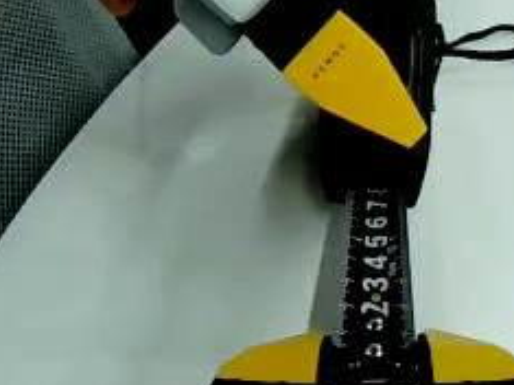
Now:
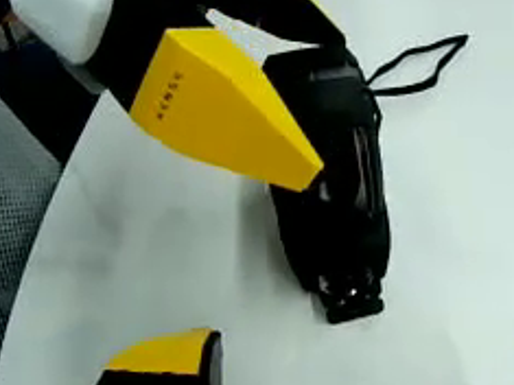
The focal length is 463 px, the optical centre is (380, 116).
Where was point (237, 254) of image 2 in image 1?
[273, 163]
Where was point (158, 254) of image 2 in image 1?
[203, 148]
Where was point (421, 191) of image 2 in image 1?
[471, 153]
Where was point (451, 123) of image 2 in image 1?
out of view
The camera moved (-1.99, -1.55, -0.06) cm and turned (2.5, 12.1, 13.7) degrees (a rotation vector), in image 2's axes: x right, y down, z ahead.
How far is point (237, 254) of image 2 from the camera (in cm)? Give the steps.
Same point in image 1: (273, 163)
Lens distortion: too large to triangulate
Estimated depth ≈ 20.7 cm
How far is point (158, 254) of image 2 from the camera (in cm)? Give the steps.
Same point in image 1: (203, 148)
Lens distortion: too large to triangulate
Estimated depth ≈ 20.5 cm
